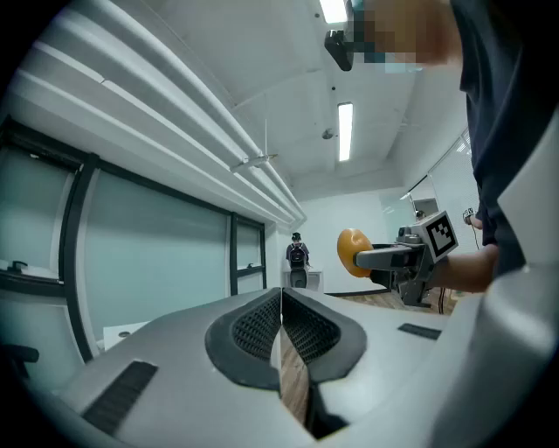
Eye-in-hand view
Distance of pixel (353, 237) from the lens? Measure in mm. Roughly 216 mm from the viewpoint.
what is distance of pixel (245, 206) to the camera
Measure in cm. Estimated at 179.5 cm.
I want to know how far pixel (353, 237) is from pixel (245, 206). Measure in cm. It comes to 171.5 cm.
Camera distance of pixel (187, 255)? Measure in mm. About 1222 mm.
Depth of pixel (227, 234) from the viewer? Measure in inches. 72.4 in or so.
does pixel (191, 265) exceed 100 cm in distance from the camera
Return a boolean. true
